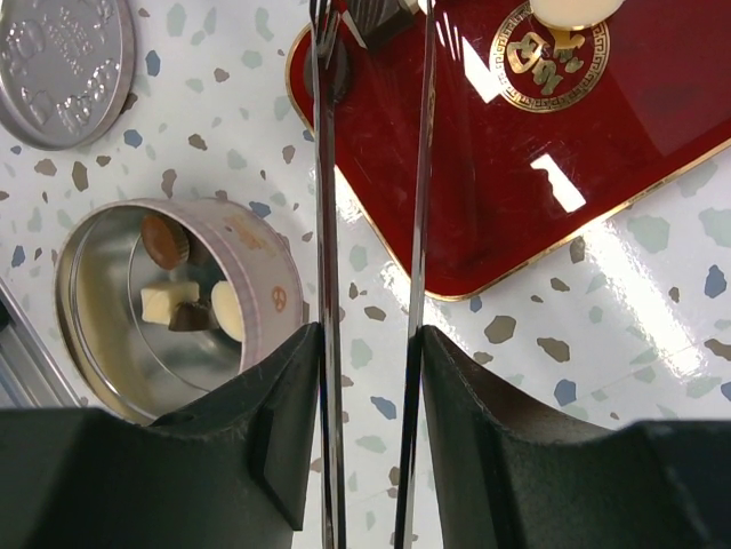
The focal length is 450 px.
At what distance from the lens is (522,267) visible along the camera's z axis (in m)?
0.224

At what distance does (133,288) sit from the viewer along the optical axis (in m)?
0.308

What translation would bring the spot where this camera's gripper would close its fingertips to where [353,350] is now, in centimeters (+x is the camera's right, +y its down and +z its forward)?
(-1.2, 2.6, 13.5)

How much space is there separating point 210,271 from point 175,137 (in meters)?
0.092

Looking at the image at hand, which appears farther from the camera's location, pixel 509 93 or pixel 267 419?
pixel 509 93

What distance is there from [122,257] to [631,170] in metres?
0.307

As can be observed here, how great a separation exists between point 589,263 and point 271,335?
0.577ft

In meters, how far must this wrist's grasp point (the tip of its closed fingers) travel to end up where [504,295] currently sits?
0.125

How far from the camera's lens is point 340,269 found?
27.7 centimetres

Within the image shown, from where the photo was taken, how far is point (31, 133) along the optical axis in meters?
0.327

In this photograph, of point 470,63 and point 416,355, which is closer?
point 416,355

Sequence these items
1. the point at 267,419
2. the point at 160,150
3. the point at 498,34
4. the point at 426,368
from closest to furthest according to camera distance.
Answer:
the point at 267,419, the point at 426,368, the point at 498,34, the point at 160,150

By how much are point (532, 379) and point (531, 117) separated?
141 millimetres

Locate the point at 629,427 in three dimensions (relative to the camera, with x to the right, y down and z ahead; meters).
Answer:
(0.020, 0.011, 0.035)

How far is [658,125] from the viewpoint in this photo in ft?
0.695

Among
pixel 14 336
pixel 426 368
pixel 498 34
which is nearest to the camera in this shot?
pixel 426 368

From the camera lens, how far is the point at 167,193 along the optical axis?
30.6 centimetres

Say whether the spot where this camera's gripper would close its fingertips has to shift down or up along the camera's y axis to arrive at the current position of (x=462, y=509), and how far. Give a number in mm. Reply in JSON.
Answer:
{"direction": "down", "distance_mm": 23}

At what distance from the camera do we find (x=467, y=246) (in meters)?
0.248

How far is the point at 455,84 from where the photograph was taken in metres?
0.235

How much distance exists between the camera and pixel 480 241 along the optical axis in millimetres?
246

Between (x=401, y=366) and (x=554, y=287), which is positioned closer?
(x=554, y=287)

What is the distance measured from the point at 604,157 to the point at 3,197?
0.432 metres

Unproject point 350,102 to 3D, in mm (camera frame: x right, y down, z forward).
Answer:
(-14, -101, 253)

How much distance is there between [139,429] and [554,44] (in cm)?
24.6

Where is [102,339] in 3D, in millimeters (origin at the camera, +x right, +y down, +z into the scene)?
(-178, 38, 291)

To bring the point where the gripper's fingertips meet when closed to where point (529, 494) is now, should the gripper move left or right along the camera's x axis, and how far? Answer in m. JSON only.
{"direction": "right", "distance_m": 0.021}
